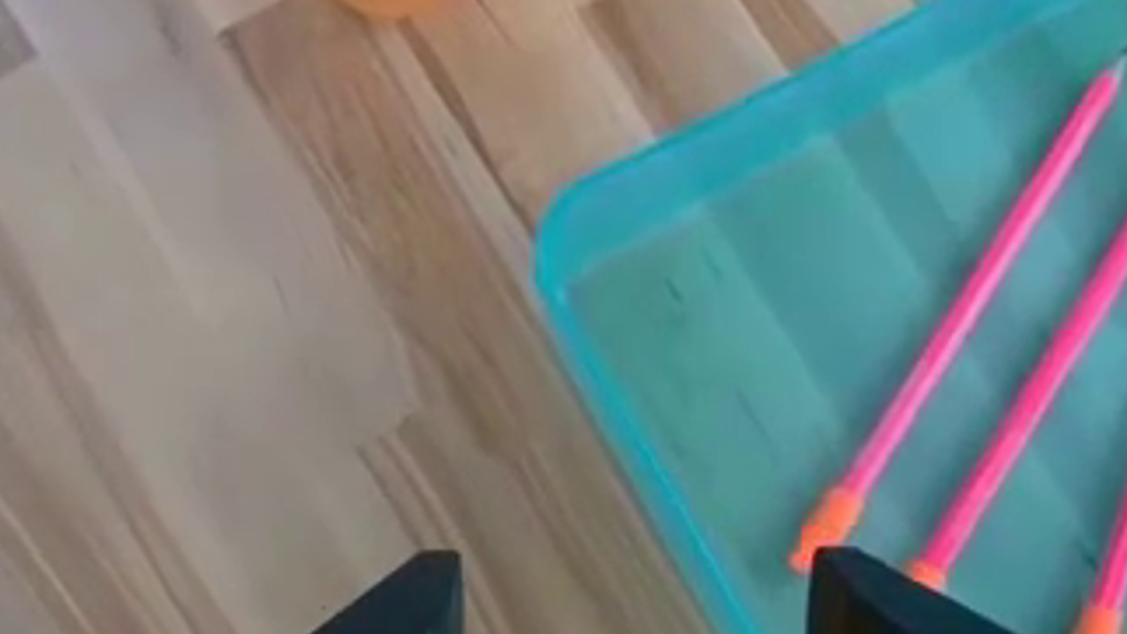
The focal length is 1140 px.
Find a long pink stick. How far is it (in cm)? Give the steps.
Pixel: (838, 509)
Edges: (801, 568), (1125, 69)
Apparent size = sqrt((1125 - 801)^2 + (568 - 69)^2) = 595 px
True size ≈ 17.8 cm
Depth = focal length * true size / apparent size = 1140 * 17.8 / 595 = 34.1 cm
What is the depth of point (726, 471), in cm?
31.5
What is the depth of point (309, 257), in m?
0.310
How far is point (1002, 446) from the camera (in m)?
0.319
